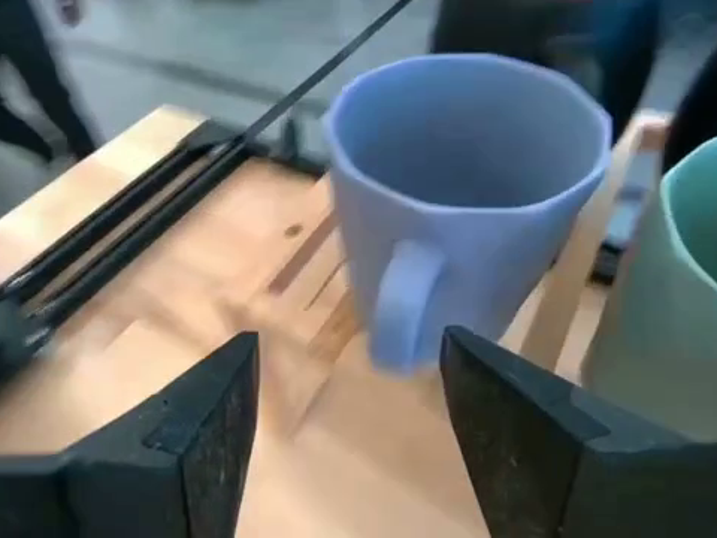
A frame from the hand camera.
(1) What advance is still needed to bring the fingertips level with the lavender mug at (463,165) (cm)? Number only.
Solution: 11.4
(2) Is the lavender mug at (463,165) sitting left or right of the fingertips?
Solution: right
